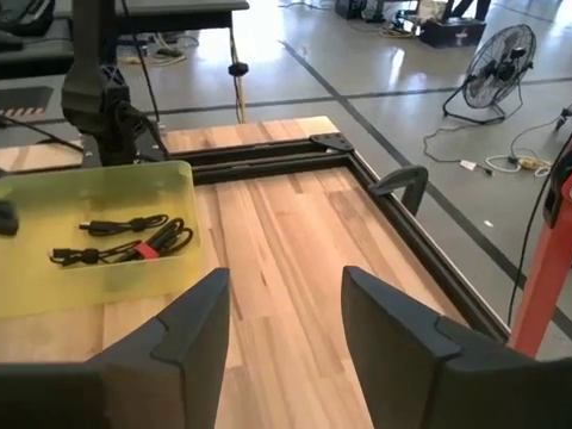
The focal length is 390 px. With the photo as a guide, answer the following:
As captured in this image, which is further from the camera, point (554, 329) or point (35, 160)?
point (554, 329)

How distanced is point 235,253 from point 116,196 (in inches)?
7.74

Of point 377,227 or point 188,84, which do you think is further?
point 188,84

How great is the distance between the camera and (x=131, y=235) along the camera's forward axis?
0.493m

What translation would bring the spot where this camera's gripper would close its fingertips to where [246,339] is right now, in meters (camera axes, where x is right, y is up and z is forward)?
(-0.043, -0.111, 0.290)

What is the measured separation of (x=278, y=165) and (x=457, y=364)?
22.73 inches

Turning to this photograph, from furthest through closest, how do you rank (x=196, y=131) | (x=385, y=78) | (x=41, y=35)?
(x=385, y=78) > (x=41, y=35) > (x=196, y=131)

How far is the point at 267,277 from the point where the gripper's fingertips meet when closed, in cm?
36.2

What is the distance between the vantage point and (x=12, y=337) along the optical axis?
371mm

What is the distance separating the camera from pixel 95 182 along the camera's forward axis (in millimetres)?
515

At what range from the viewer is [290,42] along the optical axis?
12.878 ft

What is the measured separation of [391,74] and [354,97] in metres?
0.608

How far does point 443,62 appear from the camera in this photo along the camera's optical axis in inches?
143.84

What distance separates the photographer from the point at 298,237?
0.523m

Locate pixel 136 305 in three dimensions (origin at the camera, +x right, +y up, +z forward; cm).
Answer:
(-16.7, -10.1, 41.6)

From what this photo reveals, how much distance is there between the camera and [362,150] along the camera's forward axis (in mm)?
2400

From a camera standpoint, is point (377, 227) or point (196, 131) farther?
point (196, 131)

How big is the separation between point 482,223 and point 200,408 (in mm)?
2095

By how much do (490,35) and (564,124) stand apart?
1681 mm

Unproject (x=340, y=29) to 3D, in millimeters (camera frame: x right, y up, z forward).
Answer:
(594, 2066, 4375)

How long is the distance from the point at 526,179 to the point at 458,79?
144.5 centimetres

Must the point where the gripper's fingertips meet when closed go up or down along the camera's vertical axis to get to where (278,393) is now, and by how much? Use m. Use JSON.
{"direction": "down", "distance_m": 0.148}

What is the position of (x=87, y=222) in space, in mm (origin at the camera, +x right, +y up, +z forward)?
(-270, -10, 504)

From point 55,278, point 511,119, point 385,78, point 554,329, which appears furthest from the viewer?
point 385,78

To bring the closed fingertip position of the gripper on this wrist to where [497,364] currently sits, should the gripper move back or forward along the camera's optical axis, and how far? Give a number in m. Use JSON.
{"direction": "back", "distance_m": 0.049}

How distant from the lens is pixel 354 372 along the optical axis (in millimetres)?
384

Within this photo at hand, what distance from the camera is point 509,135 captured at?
8.721 ft
